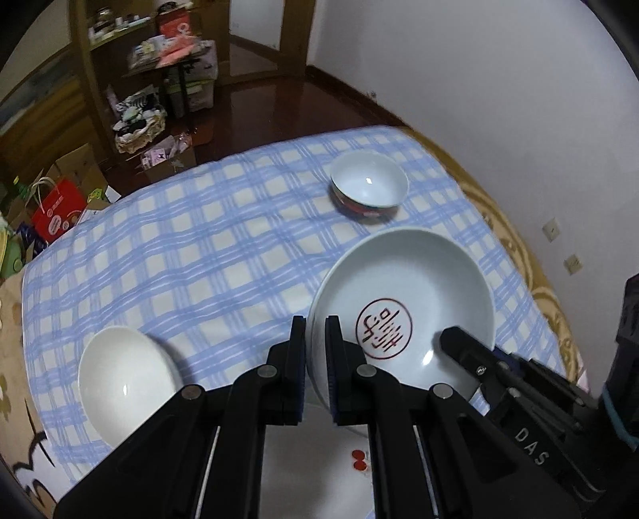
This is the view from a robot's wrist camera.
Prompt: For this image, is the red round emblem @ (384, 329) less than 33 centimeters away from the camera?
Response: yes

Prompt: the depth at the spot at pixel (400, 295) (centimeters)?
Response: about 15.0 centimeters

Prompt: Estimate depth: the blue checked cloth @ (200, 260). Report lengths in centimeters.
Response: about 29.0 centimeters

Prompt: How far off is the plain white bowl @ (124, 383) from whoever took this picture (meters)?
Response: about 0.198 meters

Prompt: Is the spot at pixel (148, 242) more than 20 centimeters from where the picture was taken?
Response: yes

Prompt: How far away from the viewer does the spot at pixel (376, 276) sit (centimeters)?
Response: about 14.6 centimeters

